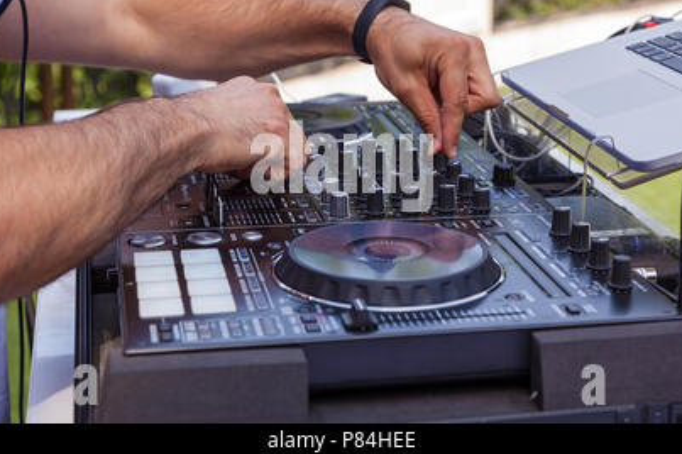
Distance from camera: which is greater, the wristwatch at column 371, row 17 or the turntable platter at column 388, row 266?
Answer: The wristwatch.
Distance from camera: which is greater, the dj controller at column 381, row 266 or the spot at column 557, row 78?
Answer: The spot at column 557, row 78.
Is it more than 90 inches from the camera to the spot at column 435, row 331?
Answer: No.
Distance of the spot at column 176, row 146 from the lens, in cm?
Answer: About 113.6 centimetres.
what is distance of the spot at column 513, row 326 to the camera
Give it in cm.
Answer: About 101.5 centimetres.
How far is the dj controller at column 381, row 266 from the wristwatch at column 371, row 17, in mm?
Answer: About 416 millimetres.
